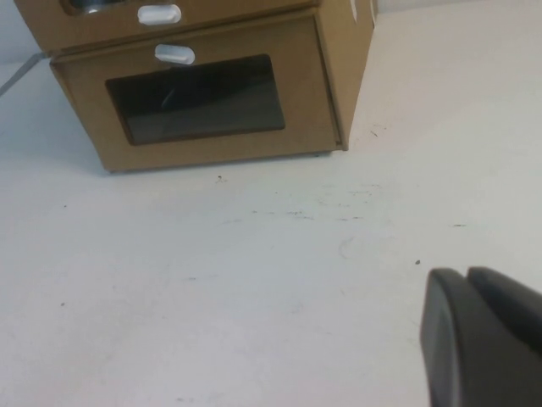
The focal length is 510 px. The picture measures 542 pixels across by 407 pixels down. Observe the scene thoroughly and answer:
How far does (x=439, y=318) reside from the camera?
0.321ft

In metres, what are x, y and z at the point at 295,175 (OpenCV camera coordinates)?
(0.030, -0.033, 0.499)

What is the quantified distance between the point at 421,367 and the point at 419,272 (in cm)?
7.6

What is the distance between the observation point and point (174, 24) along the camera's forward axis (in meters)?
0.45

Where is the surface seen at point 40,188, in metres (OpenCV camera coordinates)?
(-0.274, -0.025, 0.632)

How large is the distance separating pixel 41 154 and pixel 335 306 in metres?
0.52

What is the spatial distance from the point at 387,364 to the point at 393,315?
0.04 meters

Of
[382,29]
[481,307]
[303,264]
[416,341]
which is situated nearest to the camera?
[481,307]

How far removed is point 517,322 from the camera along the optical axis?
8.0 cm

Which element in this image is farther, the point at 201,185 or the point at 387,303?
the point at 201,185

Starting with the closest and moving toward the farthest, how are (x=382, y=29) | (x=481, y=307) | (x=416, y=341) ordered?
(x=481, y=307), (x=416, y=341), (x=382, y=29)

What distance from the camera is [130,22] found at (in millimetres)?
460

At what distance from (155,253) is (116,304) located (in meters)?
0.06

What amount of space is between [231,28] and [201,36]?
3.2cm

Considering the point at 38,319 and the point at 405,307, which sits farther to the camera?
the point at 38,319

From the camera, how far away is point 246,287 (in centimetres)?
39.9

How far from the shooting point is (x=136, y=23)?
459mm

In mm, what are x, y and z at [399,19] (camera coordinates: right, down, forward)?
(188, -265, 718)

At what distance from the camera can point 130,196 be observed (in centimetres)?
55.7

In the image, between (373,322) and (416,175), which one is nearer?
(373,322)

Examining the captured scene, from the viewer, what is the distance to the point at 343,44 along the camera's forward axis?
500 millimetres

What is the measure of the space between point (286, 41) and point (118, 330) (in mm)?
276

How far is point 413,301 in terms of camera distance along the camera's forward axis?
1.130ft
